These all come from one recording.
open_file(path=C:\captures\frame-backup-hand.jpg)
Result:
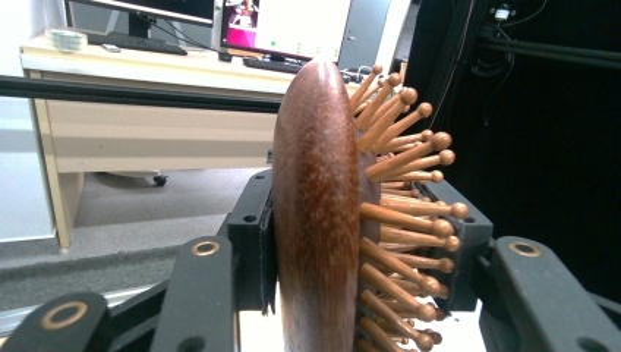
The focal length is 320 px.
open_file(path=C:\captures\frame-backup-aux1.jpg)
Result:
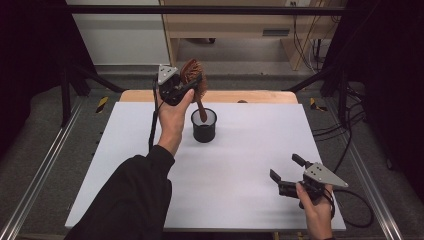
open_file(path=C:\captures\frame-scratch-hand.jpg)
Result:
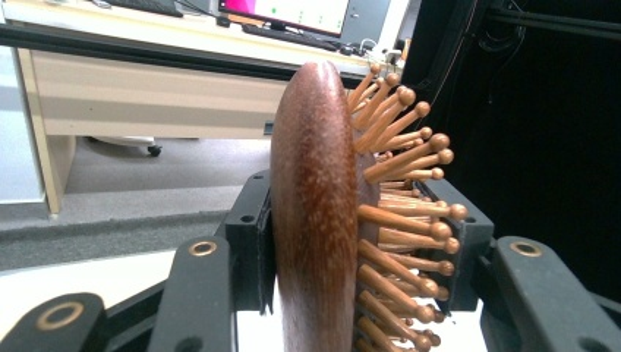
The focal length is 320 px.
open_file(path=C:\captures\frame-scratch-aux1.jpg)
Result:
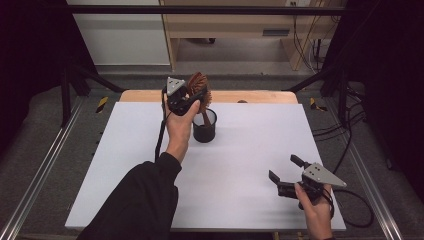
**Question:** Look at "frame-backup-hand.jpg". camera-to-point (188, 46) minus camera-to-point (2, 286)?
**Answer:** It's 0.52m farther away.

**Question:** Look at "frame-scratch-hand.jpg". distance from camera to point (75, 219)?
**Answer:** 1.19m.

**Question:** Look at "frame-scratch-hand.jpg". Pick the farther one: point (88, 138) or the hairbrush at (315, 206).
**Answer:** Point (88, 138) is deeper.

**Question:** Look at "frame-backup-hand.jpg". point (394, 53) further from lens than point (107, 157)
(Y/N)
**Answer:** Y

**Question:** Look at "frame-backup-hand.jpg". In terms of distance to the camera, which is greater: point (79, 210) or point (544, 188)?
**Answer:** Point (79, 210) lies farther out.

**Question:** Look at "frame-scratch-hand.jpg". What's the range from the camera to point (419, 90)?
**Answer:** Its depth is about 1.26m.

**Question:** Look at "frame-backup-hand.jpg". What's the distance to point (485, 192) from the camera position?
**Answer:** Estimated at 1.34m.

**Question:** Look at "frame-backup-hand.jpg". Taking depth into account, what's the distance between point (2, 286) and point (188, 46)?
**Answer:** About 1.20m, straight-line.

